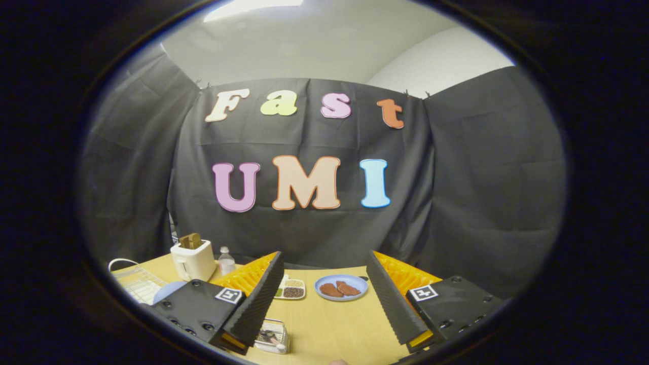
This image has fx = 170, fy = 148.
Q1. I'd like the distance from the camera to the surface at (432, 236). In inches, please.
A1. 32.0 in or so.

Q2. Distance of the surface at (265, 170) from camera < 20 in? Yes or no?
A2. no

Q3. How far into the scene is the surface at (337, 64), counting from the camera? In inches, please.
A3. The surface at (337, 64) sits about 57.9 in away.

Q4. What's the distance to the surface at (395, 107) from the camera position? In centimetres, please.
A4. Roughly 97.3 cm from the viewpoint.

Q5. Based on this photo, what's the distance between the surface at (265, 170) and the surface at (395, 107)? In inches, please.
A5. I'd say 38.5 in.

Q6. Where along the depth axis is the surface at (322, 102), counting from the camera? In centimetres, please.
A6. 91.7 cm, roughly.

